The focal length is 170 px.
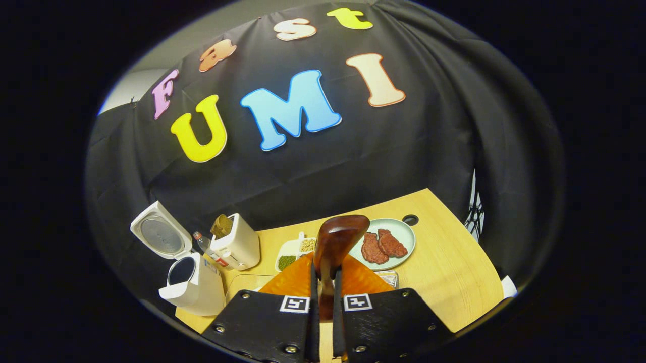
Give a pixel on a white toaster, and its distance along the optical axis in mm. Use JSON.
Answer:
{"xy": [237, 244], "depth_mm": 445}

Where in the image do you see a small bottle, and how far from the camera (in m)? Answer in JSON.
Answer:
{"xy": [204, 247], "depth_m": 0.417}

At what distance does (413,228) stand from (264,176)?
2.033 ft

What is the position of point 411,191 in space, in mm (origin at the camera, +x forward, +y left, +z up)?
(681, -412, -34)

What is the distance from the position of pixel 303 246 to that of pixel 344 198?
0.31m

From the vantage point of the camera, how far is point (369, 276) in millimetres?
91

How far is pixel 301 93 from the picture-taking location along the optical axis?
52.5 cm

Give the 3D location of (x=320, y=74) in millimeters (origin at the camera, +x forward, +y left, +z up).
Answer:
(484, 12, 479)

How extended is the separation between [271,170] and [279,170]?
0.127ft

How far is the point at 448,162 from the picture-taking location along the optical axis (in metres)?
0.54

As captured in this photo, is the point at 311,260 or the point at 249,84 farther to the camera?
the point at 249,84

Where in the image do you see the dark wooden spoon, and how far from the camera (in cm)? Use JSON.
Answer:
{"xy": [335, 242], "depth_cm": 8.8}

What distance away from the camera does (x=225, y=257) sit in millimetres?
422

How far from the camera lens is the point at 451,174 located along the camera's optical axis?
1.817ft

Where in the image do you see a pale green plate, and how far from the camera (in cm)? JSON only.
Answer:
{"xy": [403, 240], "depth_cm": 40.2}

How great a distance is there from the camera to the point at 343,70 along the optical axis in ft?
1.55

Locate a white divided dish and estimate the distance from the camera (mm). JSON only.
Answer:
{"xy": [292, 249], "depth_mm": 518}

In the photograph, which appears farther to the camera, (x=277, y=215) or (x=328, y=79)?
(x=277, y=215)

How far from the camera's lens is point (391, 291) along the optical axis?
6.5 centimetres

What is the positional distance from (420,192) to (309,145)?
49.3cm

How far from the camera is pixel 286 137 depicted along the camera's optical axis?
0.61 metres

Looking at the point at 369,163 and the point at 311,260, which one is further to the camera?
the point at 369,163
